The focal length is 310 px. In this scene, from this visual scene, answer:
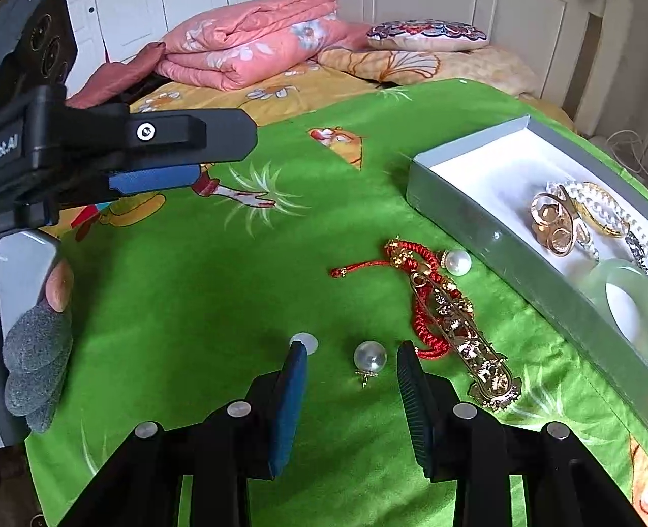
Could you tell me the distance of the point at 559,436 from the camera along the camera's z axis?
0.05m

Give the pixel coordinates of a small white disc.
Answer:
(305, 343)

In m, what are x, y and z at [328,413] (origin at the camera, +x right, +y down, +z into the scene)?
(0.001, 0.060, 0.116)

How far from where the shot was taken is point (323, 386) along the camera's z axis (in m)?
0.12

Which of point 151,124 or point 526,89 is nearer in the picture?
point 151,124

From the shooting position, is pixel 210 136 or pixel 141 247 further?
pixel 141 247

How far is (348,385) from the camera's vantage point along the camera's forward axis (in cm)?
12.3

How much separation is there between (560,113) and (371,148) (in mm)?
831

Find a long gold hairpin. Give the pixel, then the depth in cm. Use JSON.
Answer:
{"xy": [477, 346], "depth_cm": 11.9}

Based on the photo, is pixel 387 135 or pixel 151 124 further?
pixel 387 135

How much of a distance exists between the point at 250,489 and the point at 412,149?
0.794 feet

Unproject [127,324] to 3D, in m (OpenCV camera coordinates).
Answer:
(-0.111, 0.033, 0.148)

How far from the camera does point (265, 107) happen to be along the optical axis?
66.8cm

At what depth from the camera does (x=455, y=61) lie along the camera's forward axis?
62.8cm

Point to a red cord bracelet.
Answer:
[419, 290]

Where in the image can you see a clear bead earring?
(370, 358)

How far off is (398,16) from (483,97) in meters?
1.10

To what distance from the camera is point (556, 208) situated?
0.486 feet

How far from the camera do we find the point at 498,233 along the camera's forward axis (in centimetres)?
13.5

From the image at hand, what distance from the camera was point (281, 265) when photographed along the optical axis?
0.542 ft

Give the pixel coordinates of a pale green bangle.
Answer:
(635, 310)

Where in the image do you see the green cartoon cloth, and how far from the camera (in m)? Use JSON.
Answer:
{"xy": [208, 295], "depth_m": 0.157}
